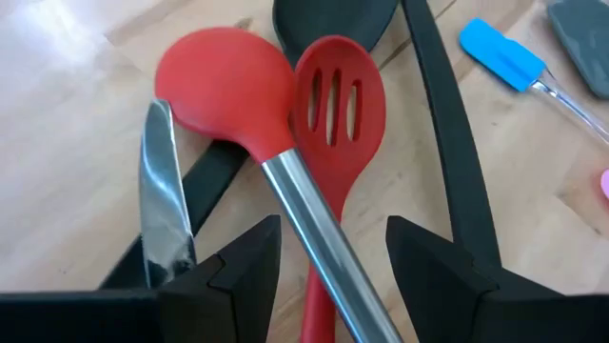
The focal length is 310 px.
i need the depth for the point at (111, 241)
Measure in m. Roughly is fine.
0.14
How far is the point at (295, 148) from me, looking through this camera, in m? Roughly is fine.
0.13
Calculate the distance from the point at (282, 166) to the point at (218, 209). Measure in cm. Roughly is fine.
5
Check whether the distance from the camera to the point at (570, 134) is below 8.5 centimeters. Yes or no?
No
